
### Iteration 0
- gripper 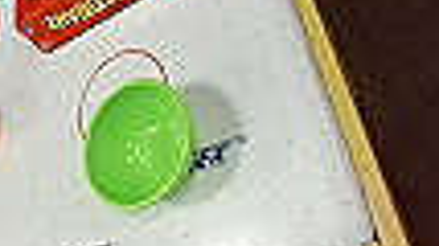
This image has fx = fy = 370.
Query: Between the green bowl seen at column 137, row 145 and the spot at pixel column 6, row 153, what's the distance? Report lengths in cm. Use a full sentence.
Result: The actual distance between the green bowl seen at column 137, row 145 and the spot at pixel column 6, row 153 is close to 23.4 cm.

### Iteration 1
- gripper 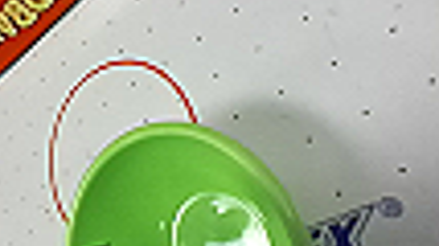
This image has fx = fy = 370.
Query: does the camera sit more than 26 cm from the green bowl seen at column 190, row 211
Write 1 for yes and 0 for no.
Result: 0
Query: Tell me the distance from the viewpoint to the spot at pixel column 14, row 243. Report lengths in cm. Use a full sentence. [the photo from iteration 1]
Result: The image puts the spot at pixel column 14, row 243 at a depth of 26.2 cm.
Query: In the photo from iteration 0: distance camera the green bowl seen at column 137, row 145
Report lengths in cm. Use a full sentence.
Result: The estimated depth of the green bowl seen at column 137, row 145 from the camera is 34.1 cm.
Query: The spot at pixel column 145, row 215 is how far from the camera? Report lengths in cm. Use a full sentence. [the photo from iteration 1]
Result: From the lens, the spot at pixel column 145, row 215 is about 18.2 cm away.
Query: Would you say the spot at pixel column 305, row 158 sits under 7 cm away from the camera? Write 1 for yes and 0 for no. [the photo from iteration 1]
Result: 0
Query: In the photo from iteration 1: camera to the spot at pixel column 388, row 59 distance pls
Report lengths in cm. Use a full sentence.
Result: The depth of the spot at pixel column 388, row 59 is 15.7 cm.
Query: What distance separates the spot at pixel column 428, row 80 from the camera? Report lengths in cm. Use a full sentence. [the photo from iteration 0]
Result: Along the camera's viewing axis, the spot at pixel column 428, row 80 is 95.4 cm out.
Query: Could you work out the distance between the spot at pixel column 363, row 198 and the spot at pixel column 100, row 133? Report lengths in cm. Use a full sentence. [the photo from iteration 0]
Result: The spot at pixel column 363, row 198 and the spot at pixel column 100, row 133 are 21.3 cm apart.
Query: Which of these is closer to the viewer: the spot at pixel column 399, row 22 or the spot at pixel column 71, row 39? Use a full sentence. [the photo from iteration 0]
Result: From the camera's viewpoint, the closer of the spot at pixel column 399, row 22 and the spot at pixel column 71, row 39 is the spot at pixel column 71, row 39.
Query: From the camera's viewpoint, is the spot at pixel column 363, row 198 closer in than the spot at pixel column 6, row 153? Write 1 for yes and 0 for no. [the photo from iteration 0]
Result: 1
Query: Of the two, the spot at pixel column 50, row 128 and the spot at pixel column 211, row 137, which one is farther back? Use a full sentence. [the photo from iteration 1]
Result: From the camera's viewpoint, the farther of the spot at pixel column 50, row 128 and the spot at pixel column 211, row 137 is the spot at pixel column 50, row 128.
